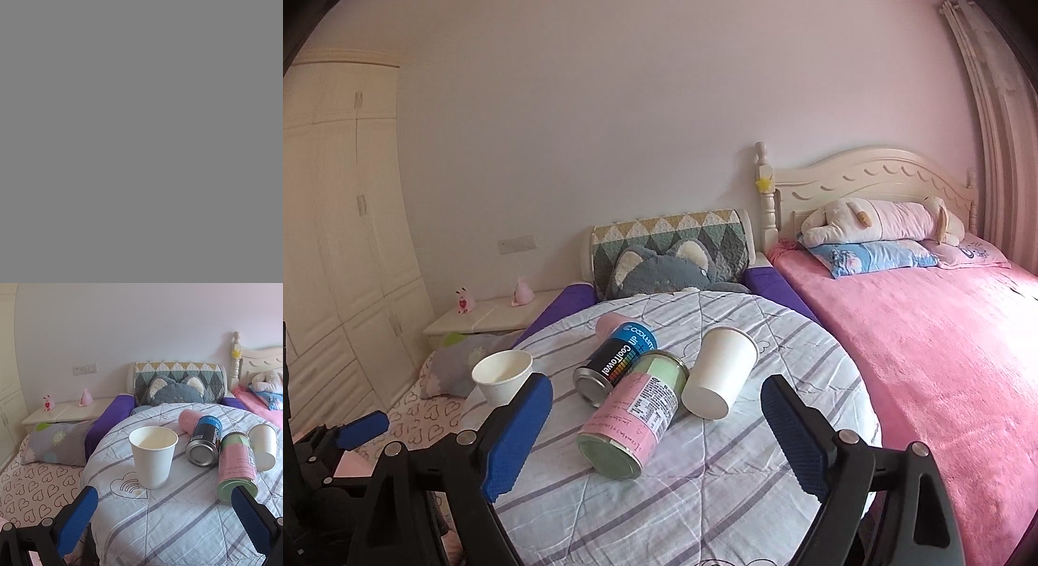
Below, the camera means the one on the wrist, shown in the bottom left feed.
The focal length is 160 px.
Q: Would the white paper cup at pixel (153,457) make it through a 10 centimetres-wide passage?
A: Yes
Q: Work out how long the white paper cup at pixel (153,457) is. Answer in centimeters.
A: Approx. 10.1 centimetres
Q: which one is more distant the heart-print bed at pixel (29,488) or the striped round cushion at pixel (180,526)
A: The heart-print bed
